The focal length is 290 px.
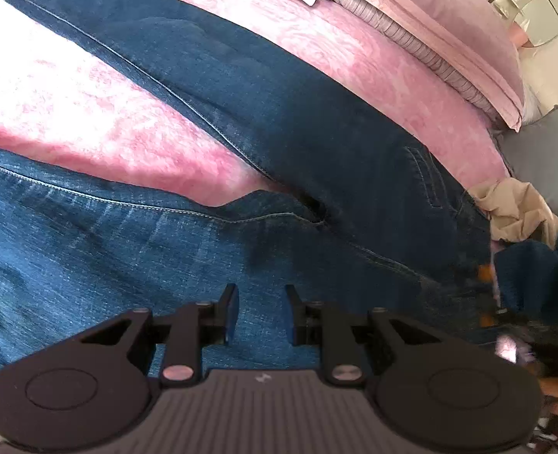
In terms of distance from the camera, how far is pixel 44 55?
0.19 meters

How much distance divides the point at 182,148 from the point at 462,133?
1.740 feet

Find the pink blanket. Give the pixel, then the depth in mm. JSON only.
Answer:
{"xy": [75, 101], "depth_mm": 195}

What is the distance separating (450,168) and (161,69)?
42.5 centimetres

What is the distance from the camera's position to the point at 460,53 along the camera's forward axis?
51.7 cm

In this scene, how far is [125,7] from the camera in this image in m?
0.25

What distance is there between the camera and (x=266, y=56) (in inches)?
11.87

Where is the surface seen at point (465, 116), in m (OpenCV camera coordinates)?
(0.430, -0.249, 0.522)

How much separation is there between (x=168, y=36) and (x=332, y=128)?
0.21 m

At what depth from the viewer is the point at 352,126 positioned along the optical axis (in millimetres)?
312

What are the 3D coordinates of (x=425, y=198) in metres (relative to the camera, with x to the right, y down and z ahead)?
(0.178, -0.034, 0.318)

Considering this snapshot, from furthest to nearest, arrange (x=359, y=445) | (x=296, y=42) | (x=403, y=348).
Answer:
1. (x=296, y=42)
2. (x=403, y=348)
3. (x=359, y=445)

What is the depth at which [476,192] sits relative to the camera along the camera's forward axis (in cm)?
42.4

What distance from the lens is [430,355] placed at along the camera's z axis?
0.214 feet

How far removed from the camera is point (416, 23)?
48.7 centimetres

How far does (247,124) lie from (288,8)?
11.52 inches

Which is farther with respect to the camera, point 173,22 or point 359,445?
point 173,22

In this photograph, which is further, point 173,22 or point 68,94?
point 173,22
